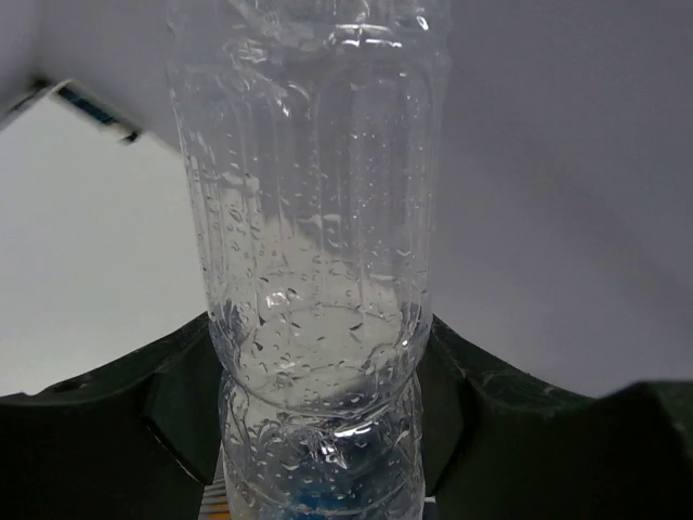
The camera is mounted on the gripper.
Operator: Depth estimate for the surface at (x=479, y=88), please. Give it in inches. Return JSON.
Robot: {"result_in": 19.1}
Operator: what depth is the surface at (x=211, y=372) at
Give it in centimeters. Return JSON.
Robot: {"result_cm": 11.8}
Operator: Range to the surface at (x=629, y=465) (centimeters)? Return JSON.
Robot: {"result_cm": 4.2}
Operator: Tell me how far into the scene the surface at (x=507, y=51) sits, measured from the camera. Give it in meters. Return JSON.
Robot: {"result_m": 0.450}
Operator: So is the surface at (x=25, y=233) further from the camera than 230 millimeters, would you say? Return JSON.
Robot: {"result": true}
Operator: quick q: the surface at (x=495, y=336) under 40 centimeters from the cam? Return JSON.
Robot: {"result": false}
